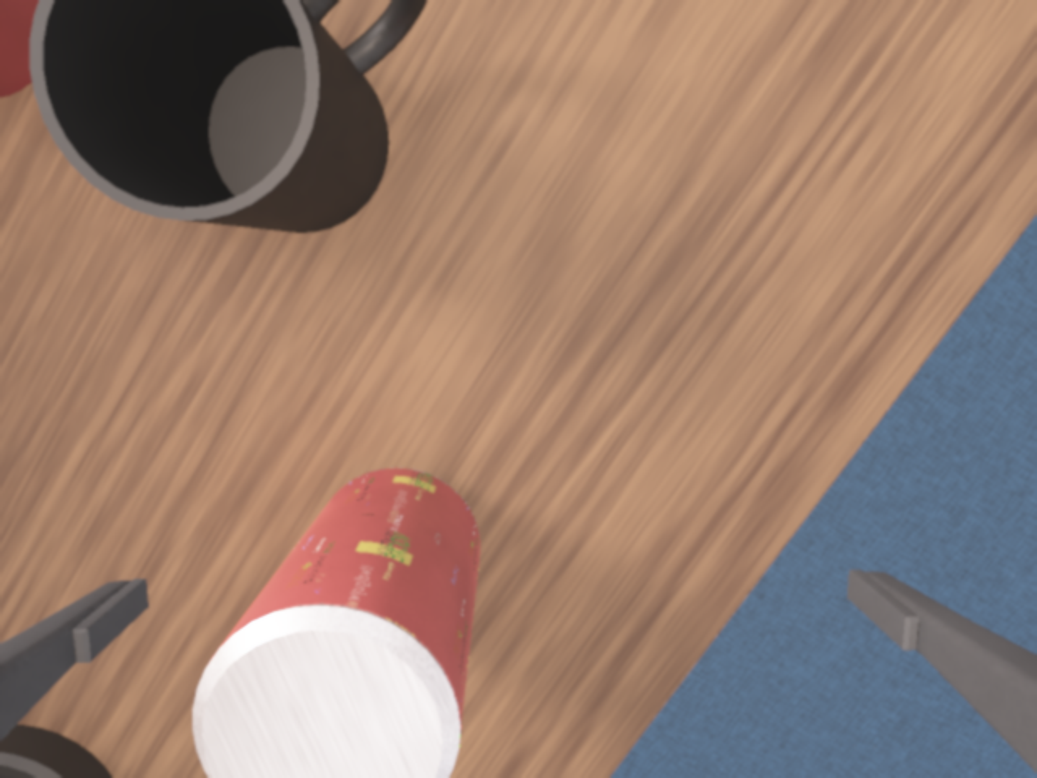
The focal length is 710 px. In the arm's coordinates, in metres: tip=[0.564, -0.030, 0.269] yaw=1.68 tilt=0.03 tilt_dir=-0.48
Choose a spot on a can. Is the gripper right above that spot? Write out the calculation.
Can: at (352, 644)
Going straight down, the gripper lands at: (508, 388)
Gap right in the picture: about -0.036 m
Gap up in the picture: about -0.039 m
Picture right, in the arm's axes = (cos(yaw), sin(yaw)) = (cos(1.68), sin(1.68)) = (-0.109, 0.994)
Picture up, in the arm's axes = (-sin(yaw), cos(yaw)) = (-0.994, -0.109)
Move = gap right * picture right + gap up * picture up = -0.036 * (-0.109, 0.994) + (-0.039) * (-0.994, -0.109) = (0.043, -0.032) m
Goal = tip + move = (0.564, -0.030) + (0.043, -0.032) = (0.607, -0.062) m
Length of the move = sqrt(0.043^2 + (-0.032)^2) = 0.054 m
Lined up (within 0.02 m)? 0.054 >= 0.02, so no
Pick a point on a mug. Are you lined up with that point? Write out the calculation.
Mug: at (217, 106)
Going straight down, the gripper lands at: (508, 388)
Gap right in the picture: about -0.105 m
Gap up in the picture: about 0.104 m
Picture right, in the arm's axes = (cos(yaw), sin(yaw)) = (cos(1.68), sin(1.68)) = (-0.109, 0.994)
Picture up, in the arm's axes = (-sin(yaw), cos(yaw)) = (-0.994, -0.109)
Move = gap right * picture right + gap up * picture up = -0.105 * (-0.109, 0.994) + 0.104 * (-0.994, -0.109) = (-0.092, -0.116) m
Goal = tip + move = (0.564, -0.030) + (-0.092, -0.116) = (0.472, -0.146) m
Length of the move = sqrt((-0.092)^2 + (-0.116)^2) = 0.148 m
Lined up (within 0.02 m)? 0.148 >= 0.02, so no
